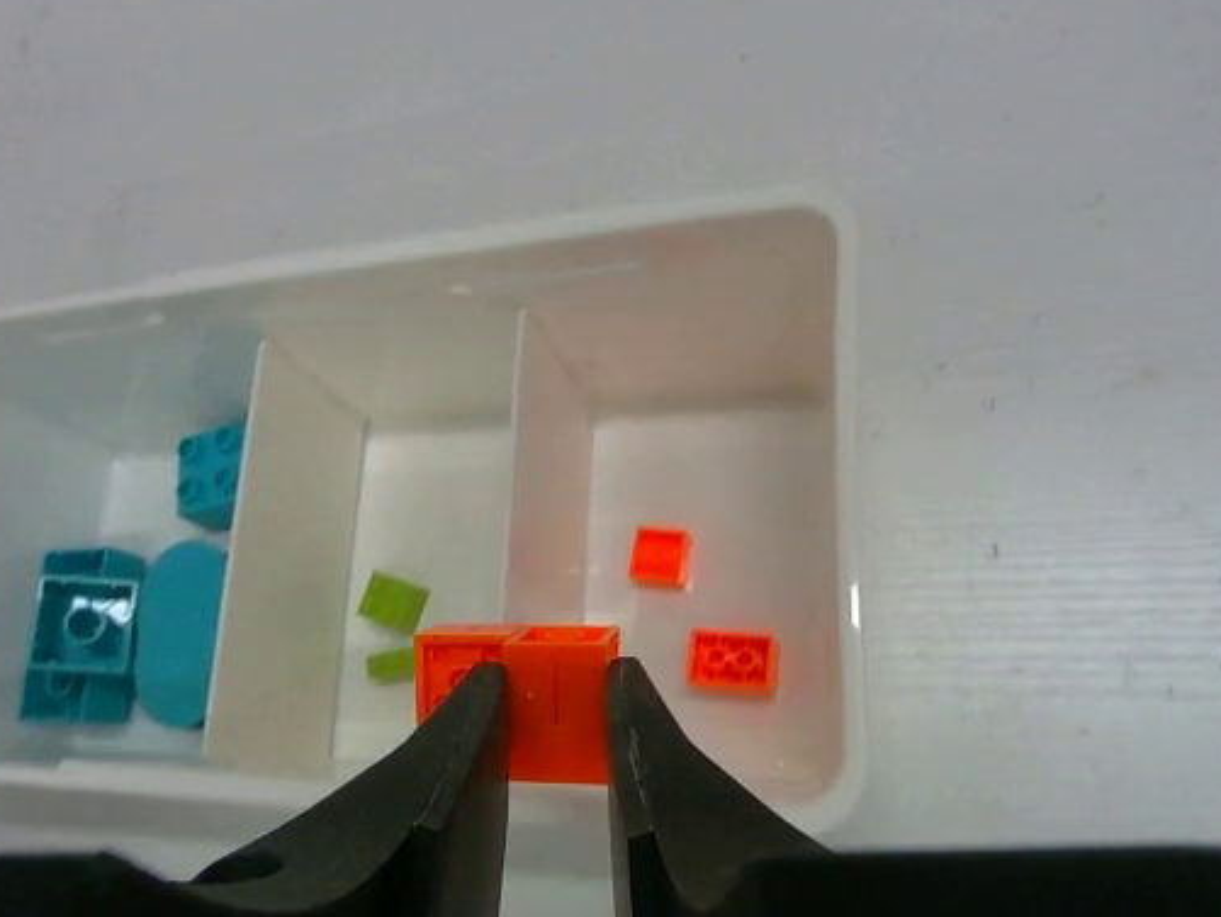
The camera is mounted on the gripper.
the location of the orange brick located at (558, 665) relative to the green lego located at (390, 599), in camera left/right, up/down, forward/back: 6.0 centimeters right, 0.2 centimeters down and 16.6 centimeters back
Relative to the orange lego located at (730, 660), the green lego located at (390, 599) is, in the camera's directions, 10.5 centimeters left, 1.6 centimeters up and 3.7 centimeters forward.
